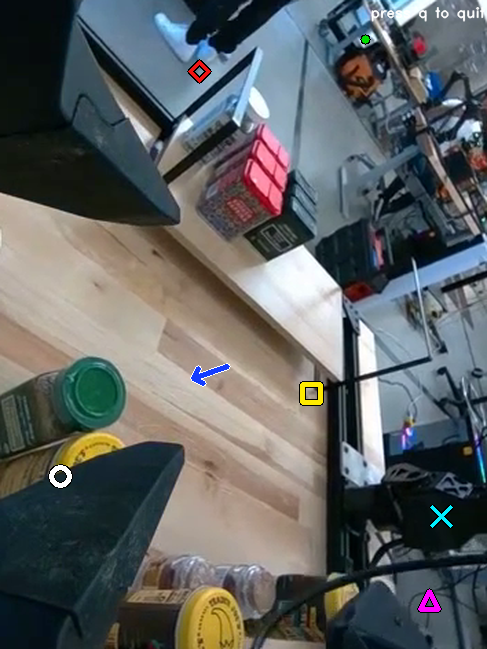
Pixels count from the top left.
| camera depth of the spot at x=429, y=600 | 249.7 centimeters |
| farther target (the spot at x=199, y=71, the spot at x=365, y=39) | the spot at x=365, y=39 |
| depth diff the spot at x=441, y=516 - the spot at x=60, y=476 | 42.8 centimeters |
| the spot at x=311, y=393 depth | 68.5 centimeters |
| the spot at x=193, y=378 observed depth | 50.0 centimeters |
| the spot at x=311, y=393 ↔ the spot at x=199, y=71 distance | 252.1 centimeters |
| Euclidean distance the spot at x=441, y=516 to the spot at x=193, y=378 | 32.0 centimeters |
